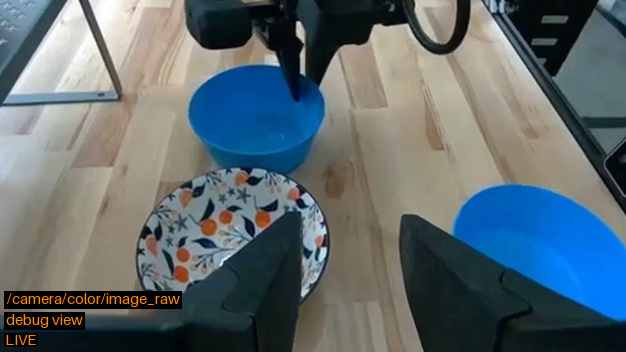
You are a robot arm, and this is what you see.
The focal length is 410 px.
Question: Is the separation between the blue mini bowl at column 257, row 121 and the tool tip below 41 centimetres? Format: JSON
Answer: {"value": true}

